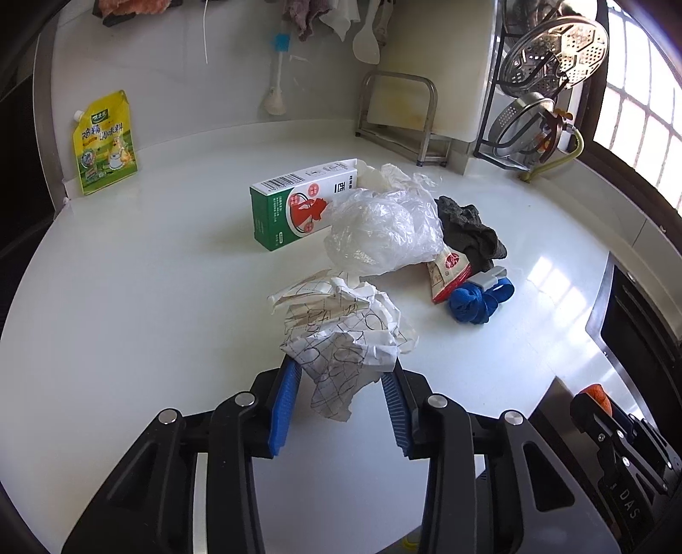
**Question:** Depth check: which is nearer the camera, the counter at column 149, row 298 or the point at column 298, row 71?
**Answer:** the counter at column 149, row 298

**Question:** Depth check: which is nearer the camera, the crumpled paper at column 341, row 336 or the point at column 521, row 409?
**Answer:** the crumpled paper at column 341, row 336

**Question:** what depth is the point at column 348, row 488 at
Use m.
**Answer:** approximately 0.094 m

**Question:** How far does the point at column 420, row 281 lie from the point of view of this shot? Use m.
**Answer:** approximately 0.200 m

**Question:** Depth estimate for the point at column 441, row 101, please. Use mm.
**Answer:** approximately 331 mm

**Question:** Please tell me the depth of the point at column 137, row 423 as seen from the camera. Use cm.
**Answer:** approximately 9.5 cm

